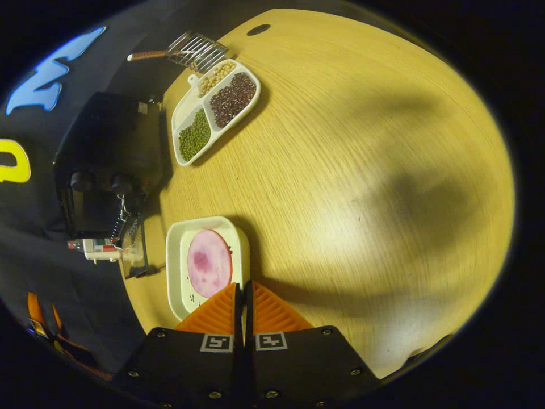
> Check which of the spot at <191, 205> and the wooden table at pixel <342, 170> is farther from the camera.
spot at <191, 205>
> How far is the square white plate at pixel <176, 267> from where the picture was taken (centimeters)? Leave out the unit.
19.9
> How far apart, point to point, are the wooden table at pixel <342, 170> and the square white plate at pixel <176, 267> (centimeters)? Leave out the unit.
22.5
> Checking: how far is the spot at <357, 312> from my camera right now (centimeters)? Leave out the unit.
10.4
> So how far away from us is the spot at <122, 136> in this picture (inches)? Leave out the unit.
7.6
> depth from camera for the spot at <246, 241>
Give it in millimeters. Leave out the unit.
146
